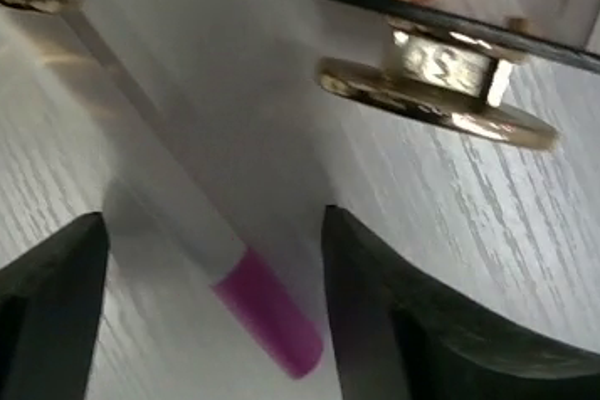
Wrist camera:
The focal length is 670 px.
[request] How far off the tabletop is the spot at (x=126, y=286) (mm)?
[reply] Roughly 0 millimetres.
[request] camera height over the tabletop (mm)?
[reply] Roughly 145 millimetres.
